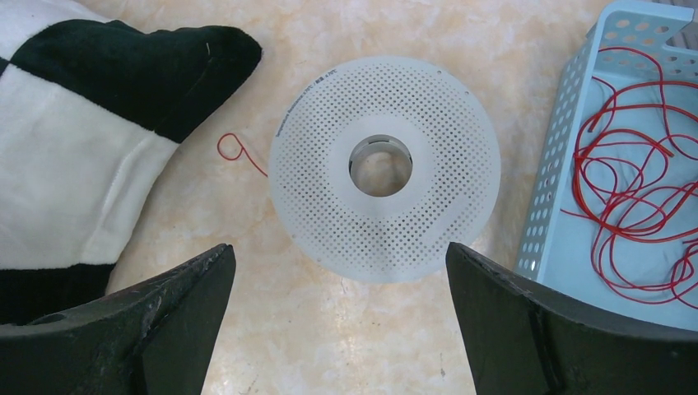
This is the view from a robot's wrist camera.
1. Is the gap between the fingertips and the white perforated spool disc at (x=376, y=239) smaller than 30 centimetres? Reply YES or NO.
YES
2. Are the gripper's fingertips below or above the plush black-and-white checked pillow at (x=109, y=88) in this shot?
below
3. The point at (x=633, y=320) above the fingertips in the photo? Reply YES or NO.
NO
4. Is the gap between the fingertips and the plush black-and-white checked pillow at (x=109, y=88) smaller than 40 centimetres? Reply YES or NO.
YES
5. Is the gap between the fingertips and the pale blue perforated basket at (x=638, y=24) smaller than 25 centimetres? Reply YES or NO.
NO
